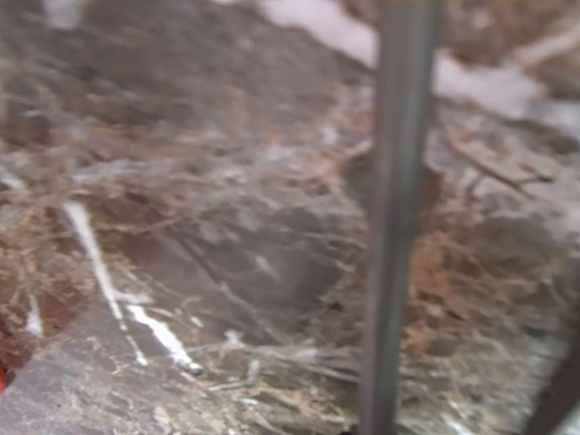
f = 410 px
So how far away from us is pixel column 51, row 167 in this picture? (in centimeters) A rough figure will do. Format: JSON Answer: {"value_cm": 10}
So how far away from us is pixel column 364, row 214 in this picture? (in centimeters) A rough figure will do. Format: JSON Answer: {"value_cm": 7}
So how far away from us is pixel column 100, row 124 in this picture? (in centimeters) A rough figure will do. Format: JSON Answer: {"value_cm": 8}
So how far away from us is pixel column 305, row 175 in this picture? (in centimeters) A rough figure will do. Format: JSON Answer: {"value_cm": 7}
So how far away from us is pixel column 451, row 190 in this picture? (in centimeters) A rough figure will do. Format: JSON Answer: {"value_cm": 6}
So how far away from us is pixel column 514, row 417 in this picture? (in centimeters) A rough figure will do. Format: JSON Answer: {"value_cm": 8}
